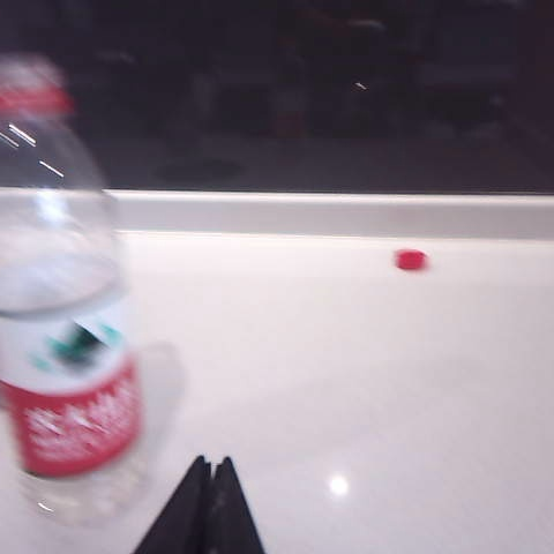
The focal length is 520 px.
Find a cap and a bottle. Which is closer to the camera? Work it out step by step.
Cap: pixel (411, 260), depth ≈ 58.3 cm
Bottle: pixel (52, 313), depth ≈ 21.8 cm
Depths: 21.8 < 58.3
Answer: bottle
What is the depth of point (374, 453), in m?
0.318
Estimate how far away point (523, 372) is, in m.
0.395
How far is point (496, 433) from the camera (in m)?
0.333
